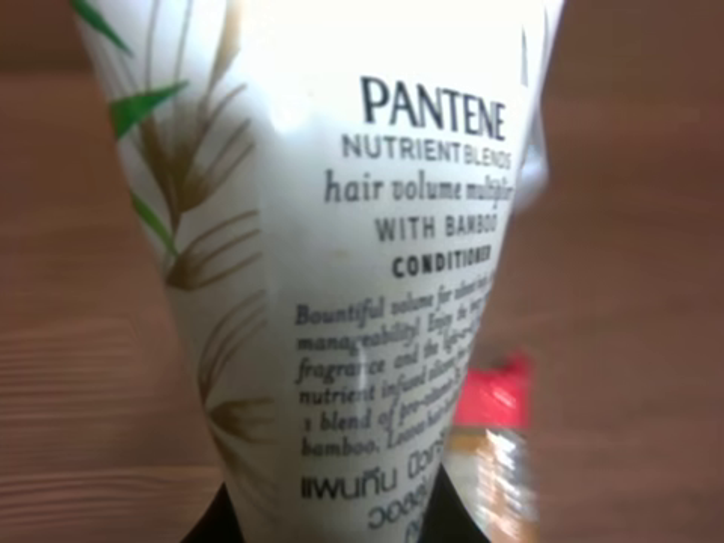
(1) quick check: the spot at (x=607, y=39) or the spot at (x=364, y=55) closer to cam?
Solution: The spot at (x=364, y=55) is nearer.
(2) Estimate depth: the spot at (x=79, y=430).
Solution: Approximately 36.2 cm.
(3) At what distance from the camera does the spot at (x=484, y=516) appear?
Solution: Estimated at 36.6 cm.
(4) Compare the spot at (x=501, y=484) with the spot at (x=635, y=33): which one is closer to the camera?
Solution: The spot at (x=501, y=484) is nearer the lens.
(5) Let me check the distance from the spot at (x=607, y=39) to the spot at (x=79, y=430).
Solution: Roughly 62.0 cm in a straight line.
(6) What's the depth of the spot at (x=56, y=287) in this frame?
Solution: The depth is 39.3 cm.
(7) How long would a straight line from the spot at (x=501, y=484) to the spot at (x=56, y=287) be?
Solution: It's about 39.2 cm.
